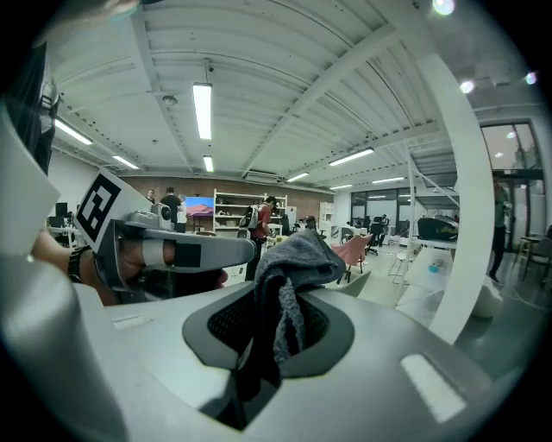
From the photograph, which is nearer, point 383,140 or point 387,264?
point 383,140

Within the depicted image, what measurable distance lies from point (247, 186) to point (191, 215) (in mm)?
2488

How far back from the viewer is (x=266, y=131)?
2421 millimetres

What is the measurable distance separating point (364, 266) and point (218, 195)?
17.287 ft

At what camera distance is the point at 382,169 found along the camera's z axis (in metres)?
3.593

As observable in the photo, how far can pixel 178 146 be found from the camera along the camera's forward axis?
8.099 feet

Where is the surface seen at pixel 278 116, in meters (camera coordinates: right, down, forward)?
(0.051, -1.772, 1.942)

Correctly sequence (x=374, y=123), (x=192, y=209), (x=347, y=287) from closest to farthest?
(x=347, y=287) < (x=374, y=123) < (x=192, y=209)

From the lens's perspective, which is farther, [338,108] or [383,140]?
[383,140]

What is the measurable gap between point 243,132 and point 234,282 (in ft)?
9.783

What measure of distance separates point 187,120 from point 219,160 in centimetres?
206.7

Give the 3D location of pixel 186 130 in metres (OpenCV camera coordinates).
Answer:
(-1.876, -1.868, 2.151)

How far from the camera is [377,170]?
3.784 meters

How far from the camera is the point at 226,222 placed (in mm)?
4988

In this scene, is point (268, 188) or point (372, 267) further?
point (268, 188)

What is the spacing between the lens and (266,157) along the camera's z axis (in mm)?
3752

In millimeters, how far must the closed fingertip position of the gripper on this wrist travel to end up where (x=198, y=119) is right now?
2170

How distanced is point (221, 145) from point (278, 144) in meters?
1.456

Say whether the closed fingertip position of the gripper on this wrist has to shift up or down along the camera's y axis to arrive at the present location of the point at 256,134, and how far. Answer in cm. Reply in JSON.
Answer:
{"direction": "up", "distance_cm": 188.2}

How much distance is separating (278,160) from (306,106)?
2581 mm

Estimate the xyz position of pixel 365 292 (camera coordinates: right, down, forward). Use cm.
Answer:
(147.0, 119.9, 172.7)

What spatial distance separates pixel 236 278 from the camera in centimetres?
224.9

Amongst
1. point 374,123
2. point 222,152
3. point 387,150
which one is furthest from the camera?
point 222,152

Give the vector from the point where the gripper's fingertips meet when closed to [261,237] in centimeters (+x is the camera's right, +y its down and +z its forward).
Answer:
(-19.9, 23.7, 187.0)

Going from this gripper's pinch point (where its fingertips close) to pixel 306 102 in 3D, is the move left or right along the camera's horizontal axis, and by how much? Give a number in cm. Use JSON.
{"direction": "right", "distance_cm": 41.2}

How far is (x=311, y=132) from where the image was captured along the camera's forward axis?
2357 millimetres

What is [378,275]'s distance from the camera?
2.166 metres
